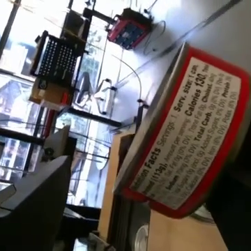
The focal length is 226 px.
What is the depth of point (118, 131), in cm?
273.2
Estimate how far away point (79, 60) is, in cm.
227.7
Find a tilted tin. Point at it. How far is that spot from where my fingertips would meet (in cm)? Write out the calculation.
Where the fingertips would meet: pixel (136, 163), depth ≈ 10.9 cm
Tilted tin: pixel (188, 132), depth ≈ 7.9 cm
Ahead = object depth − fingertip depth = 7.9 − 10.9 = -3.0 cm
Right of the fingertips ≈ 1.5 cm
Down from the fingertips ≈ -1.6 cm
Total distance = √(ahead² + right² + down²) = √((-3.0)² + 1.5² + (-1.6)²) = 3.7 cm
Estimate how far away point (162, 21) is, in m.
2.52
